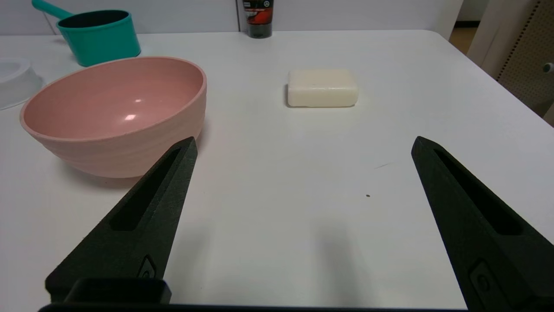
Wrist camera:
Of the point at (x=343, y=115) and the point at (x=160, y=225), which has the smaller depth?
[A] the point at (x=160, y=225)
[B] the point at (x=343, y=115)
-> A
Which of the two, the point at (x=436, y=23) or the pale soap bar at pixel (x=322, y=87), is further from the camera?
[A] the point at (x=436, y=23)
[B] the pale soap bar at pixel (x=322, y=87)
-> A
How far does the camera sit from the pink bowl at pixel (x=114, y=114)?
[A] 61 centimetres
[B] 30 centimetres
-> B
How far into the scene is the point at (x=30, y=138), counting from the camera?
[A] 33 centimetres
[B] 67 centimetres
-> A
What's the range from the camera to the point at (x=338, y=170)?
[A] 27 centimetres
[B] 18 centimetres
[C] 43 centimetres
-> A
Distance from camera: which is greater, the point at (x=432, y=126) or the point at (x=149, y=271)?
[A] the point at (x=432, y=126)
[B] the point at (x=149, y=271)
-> A
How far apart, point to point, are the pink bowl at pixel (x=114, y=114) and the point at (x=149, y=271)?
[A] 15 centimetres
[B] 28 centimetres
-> B
